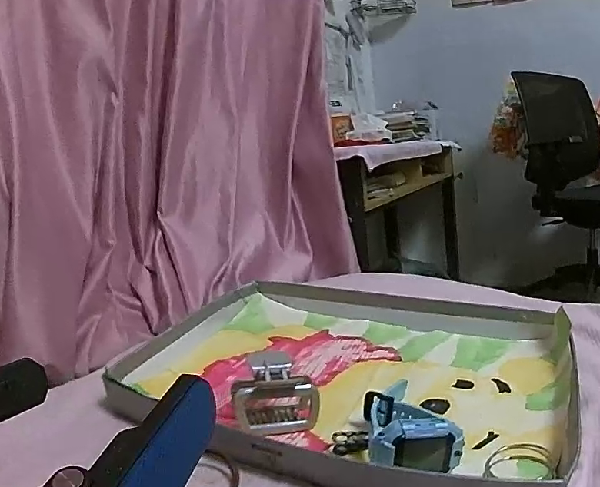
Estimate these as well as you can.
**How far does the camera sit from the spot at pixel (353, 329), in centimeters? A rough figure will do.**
48 centimeters

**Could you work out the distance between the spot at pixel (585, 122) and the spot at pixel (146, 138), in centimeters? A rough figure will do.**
166 centimeters

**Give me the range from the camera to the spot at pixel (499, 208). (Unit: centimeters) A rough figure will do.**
203 centimeters

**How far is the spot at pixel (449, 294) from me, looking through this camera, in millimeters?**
587 millimeters

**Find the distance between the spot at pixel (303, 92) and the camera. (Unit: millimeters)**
1154 millimeters

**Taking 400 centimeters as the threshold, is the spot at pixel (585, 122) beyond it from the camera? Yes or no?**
no

